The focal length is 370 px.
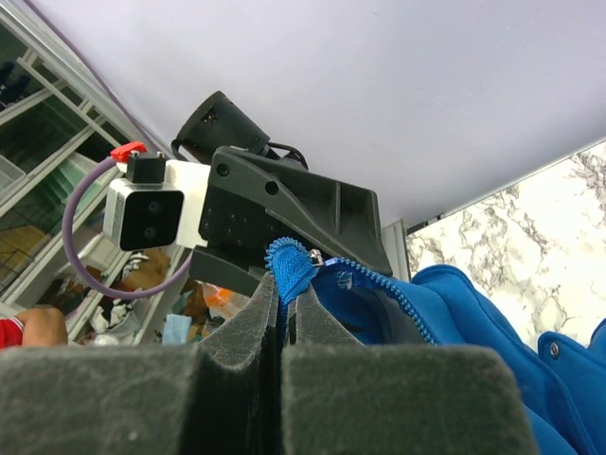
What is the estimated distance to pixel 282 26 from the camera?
0.606 m

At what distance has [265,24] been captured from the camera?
60.6 cm

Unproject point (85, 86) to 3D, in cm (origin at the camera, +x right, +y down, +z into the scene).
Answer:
(-40.1, -26.1, 66.7)

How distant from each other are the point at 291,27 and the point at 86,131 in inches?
93.42

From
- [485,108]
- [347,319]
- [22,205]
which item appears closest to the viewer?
[347,319]

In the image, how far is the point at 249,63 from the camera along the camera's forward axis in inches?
25.64

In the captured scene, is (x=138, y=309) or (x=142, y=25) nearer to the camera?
(x=142, y=25)

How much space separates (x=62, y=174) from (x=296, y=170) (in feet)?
8.391

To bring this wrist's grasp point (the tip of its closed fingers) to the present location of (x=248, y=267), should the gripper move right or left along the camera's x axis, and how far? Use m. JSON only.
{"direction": "left", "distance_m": 0.029}

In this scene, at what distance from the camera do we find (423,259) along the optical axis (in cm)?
73.3

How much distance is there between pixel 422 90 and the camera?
652 mm

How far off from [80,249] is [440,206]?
2102 mm

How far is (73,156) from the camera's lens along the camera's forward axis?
2.358 metres

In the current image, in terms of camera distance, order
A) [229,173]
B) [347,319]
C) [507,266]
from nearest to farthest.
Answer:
[347,319], [229,173], [507,266]

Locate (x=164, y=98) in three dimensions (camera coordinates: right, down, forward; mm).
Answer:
(-272, -254, 709)

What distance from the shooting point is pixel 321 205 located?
0.728ft

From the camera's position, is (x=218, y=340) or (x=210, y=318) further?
(x=210, y=318)

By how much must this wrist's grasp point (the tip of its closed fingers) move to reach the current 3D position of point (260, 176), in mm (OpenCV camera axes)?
(-19, -49, 56)

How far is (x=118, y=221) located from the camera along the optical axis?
0.737 feet

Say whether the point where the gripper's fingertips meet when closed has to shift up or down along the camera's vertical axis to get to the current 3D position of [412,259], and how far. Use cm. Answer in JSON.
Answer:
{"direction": "down", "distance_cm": 3.9}

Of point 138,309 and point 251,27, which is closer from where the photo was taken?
point 251,27

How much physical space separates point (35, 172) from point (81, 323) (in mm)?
915

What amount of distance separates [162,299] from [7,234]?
3.146 feet

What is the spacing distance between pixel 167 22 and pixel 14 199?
1.847m

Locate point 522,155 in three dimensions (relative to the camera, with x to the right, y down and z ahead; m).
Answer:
(0.418, -0.144, 0.711)

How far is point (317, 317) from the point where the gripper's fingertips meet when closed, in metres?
0.056

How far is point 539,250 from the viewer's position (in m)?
0.577
